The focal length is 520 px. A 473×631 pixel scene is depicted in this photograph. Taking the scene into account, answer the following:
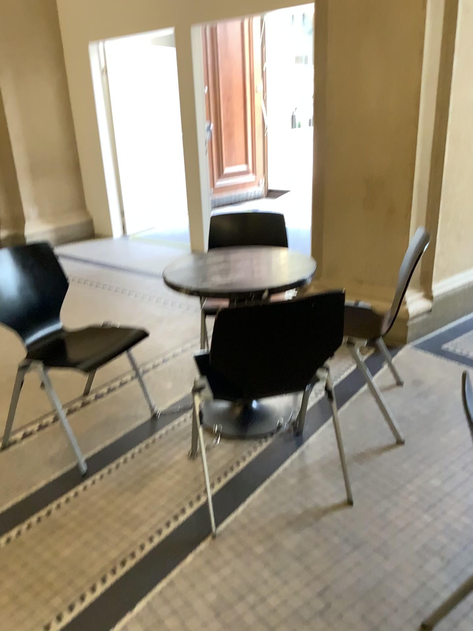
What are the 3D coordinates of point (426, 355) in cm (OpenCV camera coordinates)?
(106, 23, 294)

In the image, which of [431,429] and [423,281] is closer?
[431,429]

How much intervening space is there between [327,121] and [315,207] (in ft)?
1.74

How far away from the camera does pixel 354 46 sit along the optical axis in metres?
2.79

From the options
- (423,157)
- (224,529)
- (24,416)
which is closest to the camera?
(224,529)

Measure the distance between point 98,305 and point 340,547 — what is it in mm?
2792

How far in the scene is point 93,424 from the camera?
2.43m

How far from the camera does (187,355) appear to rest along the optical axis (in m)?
3.13

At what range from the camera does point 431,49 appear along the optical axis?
2648mm

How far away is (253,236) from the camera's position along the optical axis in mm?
2695

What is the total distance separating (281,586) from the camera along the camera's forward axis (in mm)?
1568

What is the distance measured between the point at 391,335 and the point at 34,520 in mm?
2101

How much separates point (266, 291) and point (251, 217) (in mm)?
918

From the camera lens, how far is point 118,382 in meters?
2.80

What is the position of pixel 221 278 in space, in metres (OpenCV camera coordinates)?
(-0.06, -0.14, 2.04)

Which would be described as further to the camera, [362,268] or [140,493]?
[362,268]

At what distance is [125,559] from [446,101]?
266 cm

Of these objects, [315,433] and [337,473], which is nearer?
[337,473]

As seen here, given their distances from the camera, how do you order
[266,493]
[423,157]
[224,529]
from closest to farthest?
[224,529] < [266,493] < [423,157]

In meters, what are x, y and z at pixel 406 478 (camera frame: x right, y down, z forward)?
(0.64, 0.63, 2.00)

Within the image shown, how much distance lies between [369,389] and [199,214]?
4.26 ft

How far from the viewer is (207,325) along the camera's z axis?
2.78 meters

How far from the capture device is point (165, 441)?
2.30 metres
